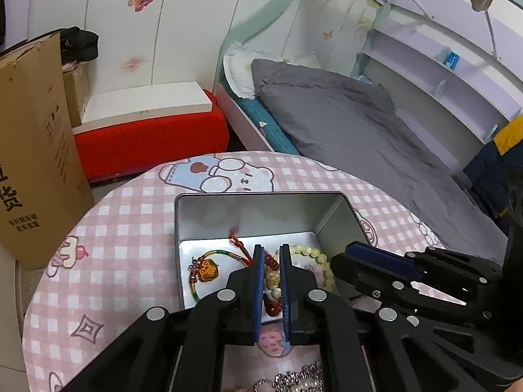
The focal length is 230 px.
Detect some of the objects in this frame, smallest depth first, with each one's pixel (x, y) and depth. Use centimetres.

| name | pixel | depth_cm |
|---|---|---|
| silver metal box | [327, 222] | 21.8 |
| red stool | [112, 151] | 82.7 |
| white board | [127, 105] | 84.1 |
| gray blanket | [350, 126] | 96.6 |
| white pillow | [238, 59] | 108.6 |

